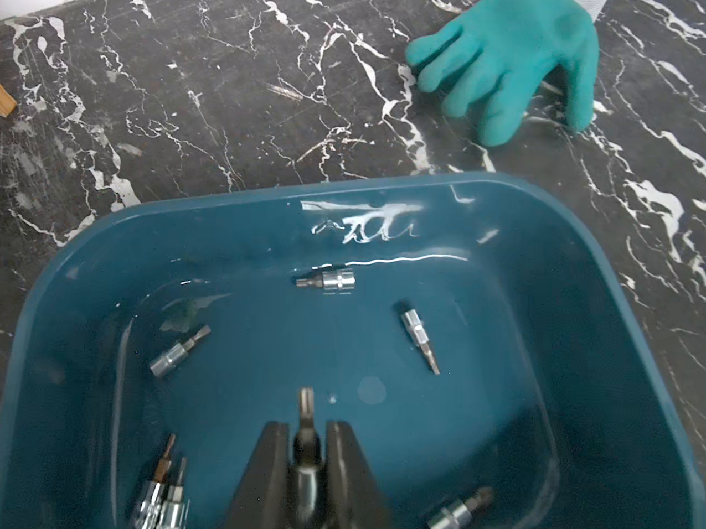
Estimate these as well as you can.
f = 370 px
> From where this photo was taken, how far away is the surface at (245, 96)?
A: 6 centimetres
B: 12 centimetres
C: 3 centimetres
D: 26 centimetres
D
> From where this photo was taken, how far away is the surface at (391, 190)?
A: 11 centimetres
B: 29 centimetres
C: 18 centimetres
C
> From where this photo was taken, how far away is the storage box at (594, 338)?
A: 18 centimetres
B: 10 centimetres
A
